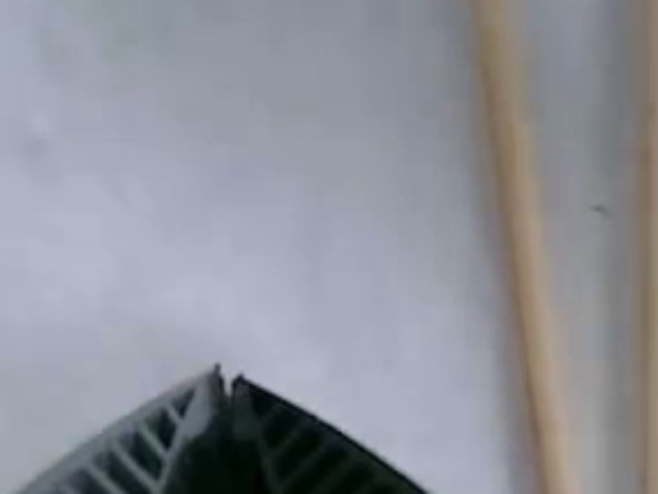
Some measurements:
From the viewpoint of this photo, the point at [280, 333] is 139 millimeters away.
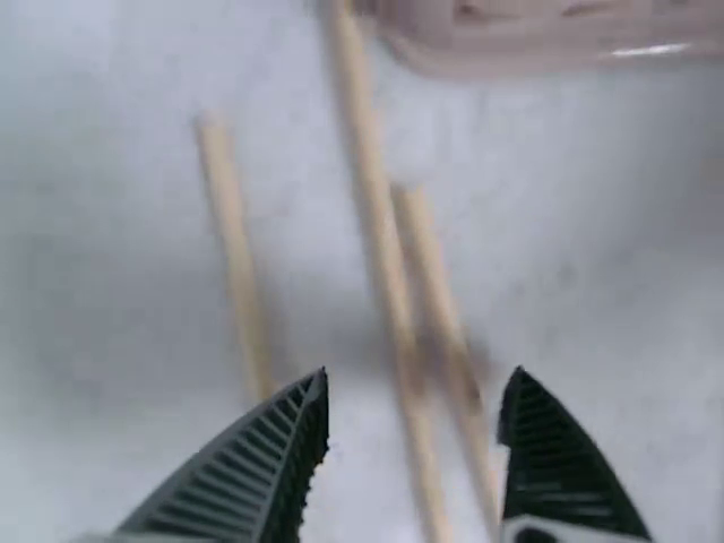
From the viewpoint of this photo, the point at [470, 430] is 136 millimeters away.
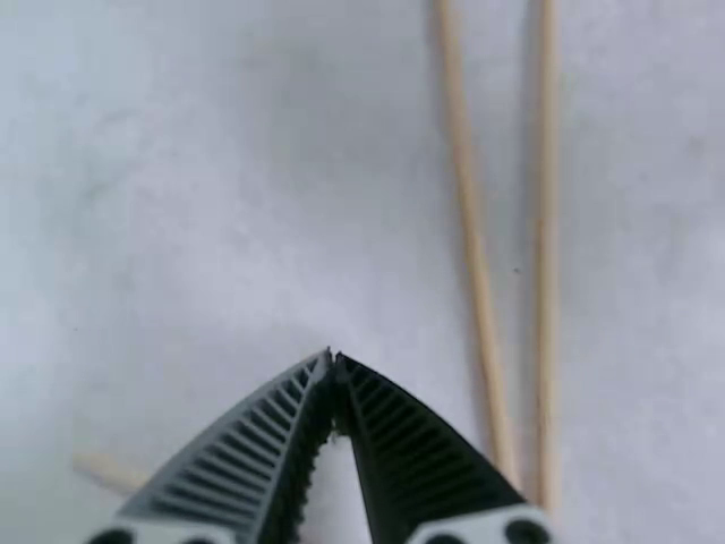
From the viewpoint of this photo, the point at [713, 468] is 121 millimeters away.
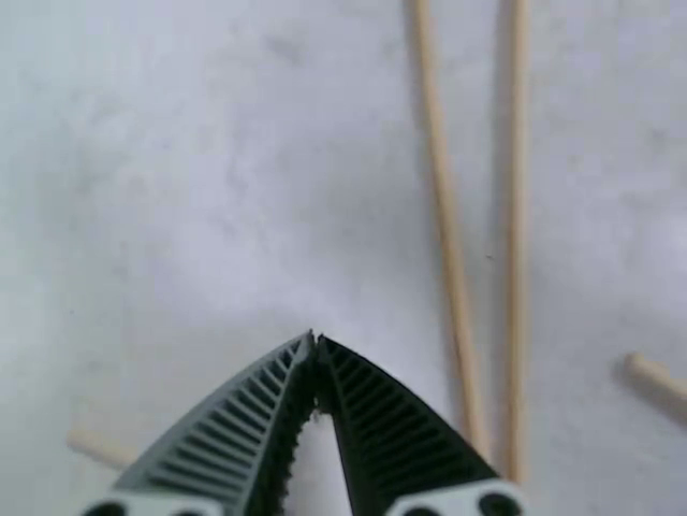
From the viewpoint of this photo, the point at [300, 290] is 141 millimeters away.
